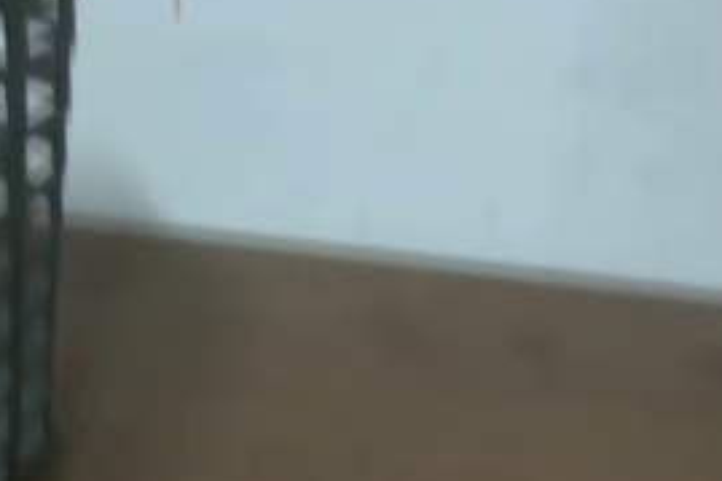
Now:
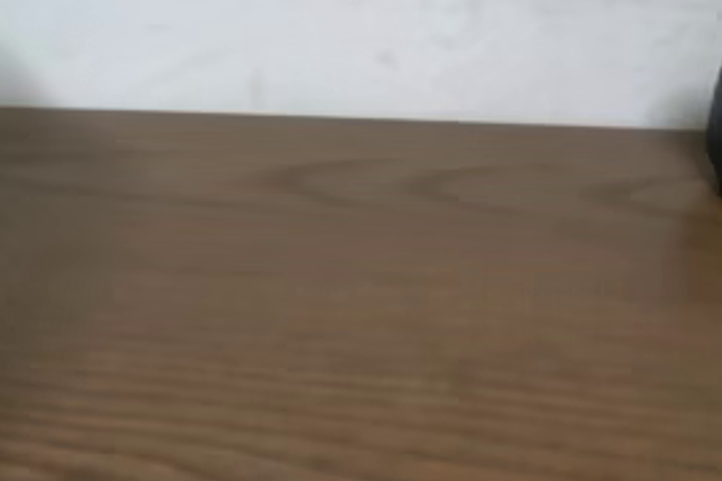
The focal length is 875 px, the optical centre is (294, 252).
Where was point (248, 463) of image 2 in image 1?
out of view
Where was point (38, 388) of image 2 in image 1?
out of view
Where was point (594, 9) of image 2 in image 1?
[703, 177]
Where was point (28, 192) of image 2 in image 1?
[144, 311]
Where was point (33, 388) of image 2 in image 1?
out of view
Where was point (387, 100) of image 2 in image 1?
[491, 248]
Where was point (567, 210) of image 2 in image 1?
[669, 376]
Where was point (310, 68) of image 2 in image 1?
[418, 212]
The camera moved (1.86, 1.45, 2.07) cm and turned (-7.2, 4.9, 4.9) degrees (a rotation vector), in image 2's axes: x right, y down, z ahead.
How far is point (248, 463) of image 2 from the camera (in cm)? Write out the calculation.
Same point in image 1: out of view, so can't triangulate
Depth ≈ 33.3 cm
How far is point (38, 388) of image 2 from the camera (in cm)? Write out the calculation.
Same point in image 1: out of view, so can't triangulate
Depth ≈ 36.8 cm
